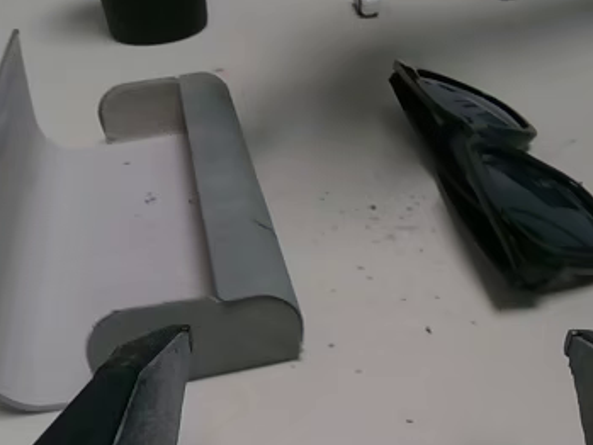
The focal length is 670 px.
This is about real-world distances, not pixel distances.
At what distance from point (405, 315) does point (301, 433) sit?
51mm

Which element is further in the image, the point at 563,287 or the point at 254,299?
the point at 563,287

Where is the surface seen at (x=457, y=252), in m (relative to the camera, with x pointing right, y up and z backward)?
(0.053, -0.010, -0.218)

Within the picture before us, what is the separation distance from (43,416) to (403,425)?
9.5cm

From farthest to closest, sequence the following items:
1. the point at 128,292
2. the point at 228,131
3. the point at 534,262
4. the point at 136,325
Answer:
the point at 228,131, the point at 128,292, the point at 534,262, the point at 136,325

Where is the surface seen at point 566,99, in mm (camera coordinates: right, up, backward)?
(123, 55, -303)

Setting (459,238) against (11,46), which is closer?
(459,238)

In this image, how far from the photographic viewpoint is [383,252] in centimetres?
22.1

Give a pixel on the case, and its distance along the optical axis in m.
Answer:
(133,248), 0.232 m

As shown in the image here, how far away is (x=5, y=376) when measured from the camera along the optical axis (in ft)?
0.583

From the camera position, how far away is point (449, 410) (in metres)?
0.165

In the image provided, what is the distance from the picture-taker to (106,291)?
0.214m

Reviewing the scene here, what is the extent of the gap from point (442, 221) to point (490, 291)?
1.54 inches

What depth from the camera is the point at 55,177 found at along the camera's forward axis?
27.8cm

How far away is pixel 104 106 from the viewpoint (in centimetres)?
28.2

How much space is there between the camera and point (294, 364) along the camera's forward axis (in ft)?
0.601

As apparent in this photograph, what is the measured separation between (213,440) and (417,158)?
0.150 meters

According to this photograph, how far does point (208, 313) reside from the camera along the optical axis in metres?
0.170
